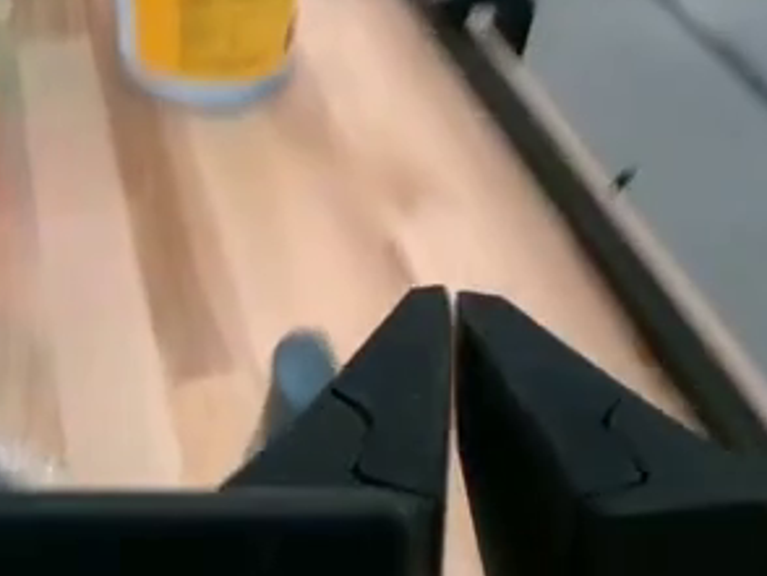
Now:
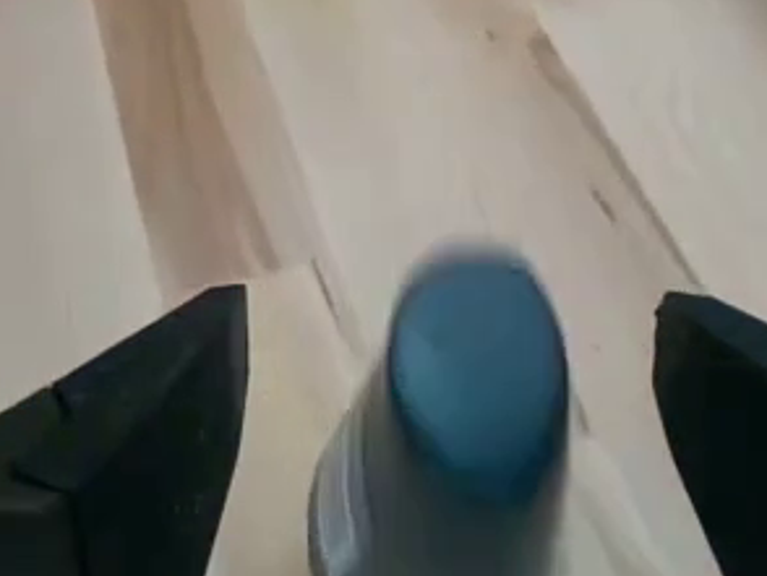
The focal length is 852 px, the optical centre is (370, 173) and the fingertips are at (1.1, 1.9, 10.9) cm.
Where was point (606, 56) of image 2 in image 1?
[432, 257]
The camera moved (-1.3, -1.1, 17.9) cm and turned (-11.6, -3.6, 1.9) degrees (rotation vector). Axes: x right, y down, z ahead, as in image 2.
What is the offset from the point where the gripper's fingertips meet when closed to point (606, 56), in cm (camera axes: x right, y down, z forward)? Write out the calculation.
In image 1: (432, 257)
Lens distortion: small
With the camera's turn undone = (432, 257) rotated by (11.6, 3.6, -1.9) degrees = (486, 81)
Shift in x = 486 - 606 = -120 px
Pixels from centre = 486 - 370 = 116 px
Depth = (focal length · move right - pixels from centre · move ahead) / shift = (852 · (-1.3) - 116 · 17.9) / (-120) = (-1107.6 - 2076.4) / (-120) = -3184 / (-120) = 26.5 cm
Right of the camera = (x - centre x) · depth / focal length = (606 - 370) · 26.5 / 852 = 7.3 cm
Down from the camera = (y - centre y) · depth / focal length = (56 - 173) · 26.5 / 852 = -3.6 cm
Offset = (right, down, depth) - fingertips = (7.3, -3.6, 26.5) - (1.1, 1.9, 10.9) = (6.2, -5.5, 15.6) cm
Is that point where the fingertips would close? no
